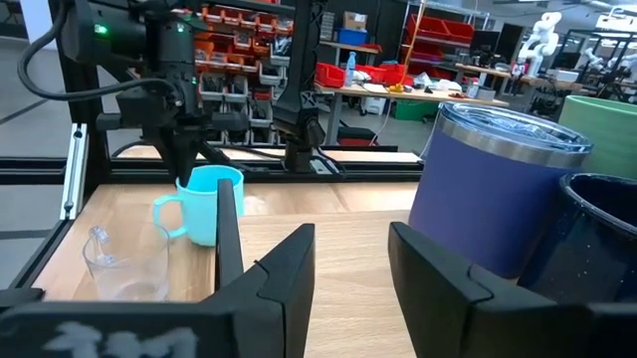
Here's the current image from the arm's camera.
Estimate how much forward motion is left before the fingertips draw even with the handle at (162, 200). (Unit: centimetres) 28
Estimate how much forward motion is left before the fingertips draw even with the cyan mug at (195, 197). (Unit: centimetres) 28
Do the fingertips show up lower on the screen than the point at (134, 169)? yes
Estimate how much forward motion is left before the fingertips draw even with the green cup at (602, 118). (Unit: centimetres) 15
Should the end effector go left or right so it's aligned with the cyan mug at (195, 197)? left
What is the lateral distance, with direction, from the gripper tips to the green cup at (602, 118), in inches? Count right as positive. 8
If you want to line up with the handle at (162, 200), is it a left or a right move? left
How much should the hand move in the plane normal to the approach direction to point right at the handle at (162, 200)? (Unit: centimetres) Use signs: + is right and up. -21, -11
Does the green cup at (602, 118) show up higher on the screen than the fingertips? yes
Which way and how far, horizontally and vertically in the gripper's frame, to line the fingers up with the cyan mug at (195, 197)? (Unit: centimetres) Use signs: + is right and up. -17, -11
